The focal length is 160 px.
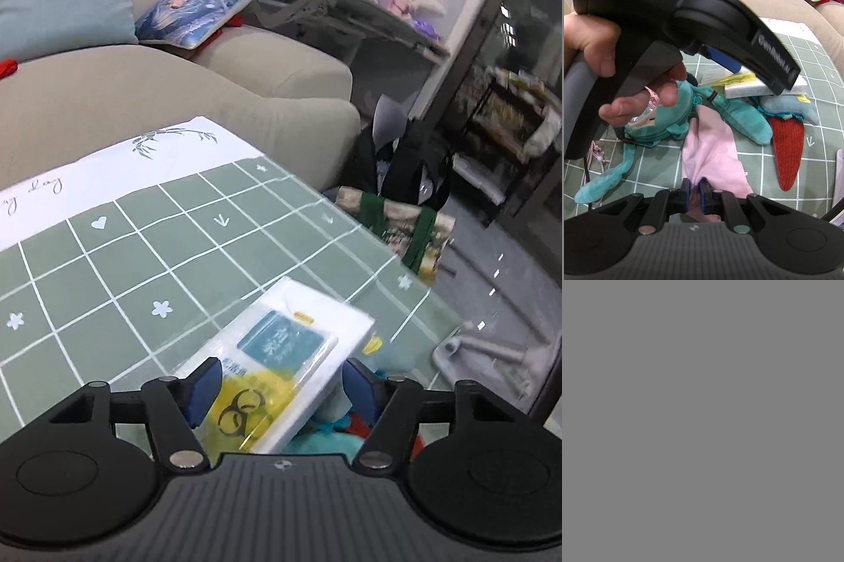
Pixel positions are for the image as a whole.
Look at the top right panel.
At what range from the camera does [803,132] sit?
0.543 ft

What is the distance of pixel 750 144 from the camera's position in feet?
0.585

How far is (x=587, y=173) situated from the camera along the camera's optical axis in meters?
0.176

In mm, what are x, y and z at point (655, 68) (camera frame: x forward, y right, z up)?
(96, -31, 47)

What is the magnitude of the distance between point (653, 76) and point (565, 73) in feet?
0.205

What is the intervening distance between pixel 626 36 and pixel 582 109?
0.178 feet

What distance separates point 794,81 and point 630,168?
183 mm

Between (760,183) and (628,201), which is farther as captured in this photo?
(760,183)

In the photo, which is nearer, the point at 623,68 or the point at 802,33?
the point at 623,68

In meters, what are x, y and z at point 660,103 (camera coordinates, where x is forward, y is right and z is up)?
(0.173, -0.049, 0.041)

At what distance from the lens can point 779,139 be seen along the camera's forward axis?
16.7 centimetres

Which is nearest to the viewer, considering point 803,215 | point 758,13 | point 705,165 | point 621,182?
point 803,215

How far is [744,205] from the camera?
0.293 ft

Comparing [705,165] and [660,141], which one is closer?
[705,165]

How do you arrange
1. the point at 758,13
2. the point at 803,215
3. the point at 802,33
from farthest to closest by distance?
the point at 758,13
the point at 802,33
the point at 803,215

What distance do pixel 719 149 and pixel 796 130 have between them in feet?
0.311

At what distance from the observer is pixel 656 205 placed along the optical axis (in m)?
0.080

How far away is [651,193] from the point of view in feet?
0.539

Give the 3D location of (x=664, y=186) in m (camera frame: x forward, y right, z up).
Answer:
(0.167, -0.042, -0.050)

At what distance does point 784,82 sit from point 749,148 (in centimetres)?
9.9

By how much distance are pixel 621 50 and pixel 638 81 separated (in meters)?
0.025

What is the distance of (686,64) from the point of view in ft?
0.787

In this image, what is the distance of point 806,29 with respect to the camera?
11.44 inches
